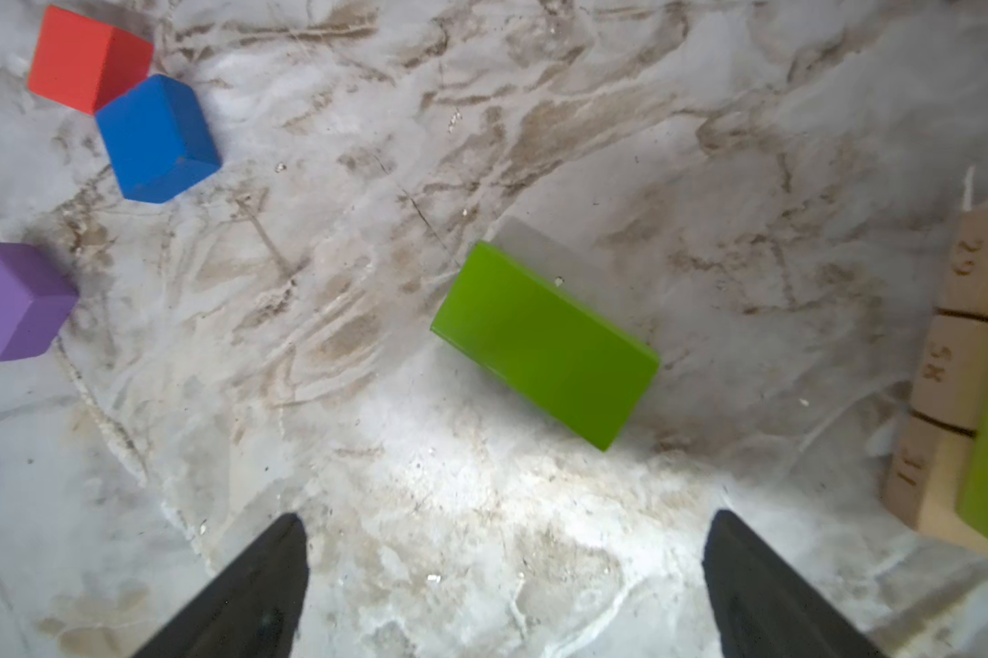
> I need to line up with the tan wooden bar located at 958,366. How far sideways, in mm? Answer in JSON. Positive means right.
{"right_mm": 112}
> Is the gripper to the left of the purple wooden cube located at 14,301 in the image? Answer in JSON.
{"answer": false}
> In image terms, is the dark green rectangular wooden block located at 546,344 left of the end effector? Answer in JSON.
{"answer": false}
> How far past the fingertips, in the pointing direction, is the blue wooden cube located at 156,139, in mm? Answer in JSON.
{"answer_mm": 95}
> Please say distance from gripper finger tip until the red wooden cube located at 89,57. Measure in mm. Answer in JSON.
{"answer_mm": 197}
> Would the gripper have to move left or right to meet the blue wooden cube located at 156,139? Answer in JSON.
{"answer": "left"}
